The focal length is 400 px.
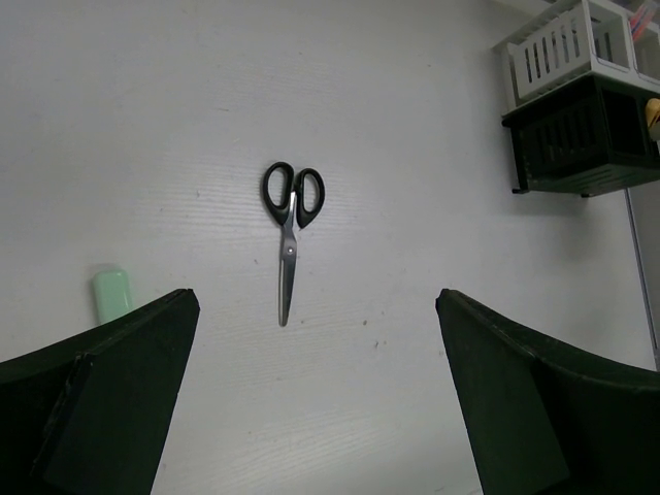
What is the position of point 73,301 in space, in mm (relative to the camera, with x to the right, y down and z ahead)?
(-197, 37, 303)

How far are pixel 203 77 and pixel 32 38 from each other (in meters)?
0.131

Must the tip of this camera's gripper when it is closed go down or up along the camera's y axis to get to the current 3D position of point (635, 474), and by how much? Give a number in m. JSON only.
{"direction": "down", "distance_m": 0.016}

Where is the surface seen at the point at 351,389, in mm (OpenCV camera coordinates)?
(18, 136, 402)

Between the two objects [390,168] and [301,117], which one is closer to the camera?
[301,117]

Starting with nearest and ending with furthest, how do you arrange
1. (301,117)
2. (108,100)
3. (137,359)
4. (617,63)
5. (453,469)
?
(137,359), (108,100), (301,117), (453,469), (617,63)

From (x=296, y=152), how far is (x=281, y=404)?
9.66 inches

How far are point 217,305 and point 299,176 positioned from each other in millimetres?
148

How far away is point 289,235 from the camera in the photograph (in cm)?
39.0

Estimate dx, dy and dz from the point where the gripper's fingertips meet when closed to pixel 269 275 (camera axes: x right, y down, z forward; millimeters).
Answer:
(-54, 5, 230)

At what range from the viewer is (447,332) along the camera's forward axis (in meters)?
0.141

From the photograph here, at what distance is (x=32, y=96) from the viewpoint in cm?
30.9

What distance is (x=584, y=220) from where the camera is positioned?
0.636 m

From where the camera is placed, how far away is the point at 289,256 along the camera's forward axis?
15.29 inches

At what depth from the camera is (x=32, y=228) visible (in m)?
0.297

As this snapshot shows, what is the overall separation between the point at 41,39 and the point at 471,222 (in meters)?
0.472

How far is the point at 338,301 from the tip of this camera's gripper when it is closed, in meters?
0.262

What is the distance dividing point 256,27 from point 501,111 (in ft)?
1.189

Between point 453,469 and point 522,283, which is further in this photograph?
point 522,283

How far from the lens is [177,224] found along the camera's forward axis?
13.66 inches

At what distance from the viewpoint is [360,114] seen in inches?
17.95

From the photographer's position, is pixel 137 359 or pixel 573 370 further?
pixel 137 359

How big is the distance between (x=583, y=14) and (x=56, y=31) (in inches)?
21.66

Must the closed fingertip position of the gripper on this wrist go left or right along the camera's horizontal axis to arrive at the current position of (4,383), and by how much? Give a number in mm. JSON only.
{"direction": "left", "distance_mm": 48}

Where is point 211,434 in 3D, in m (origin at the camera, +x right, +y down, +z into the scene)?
(-0.101, 0.152, 0.336)

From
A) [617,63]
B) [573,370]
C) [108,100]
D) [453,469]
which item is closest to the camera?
[573,370]

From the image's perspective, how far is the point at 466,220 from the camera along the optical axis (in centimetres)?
51.1
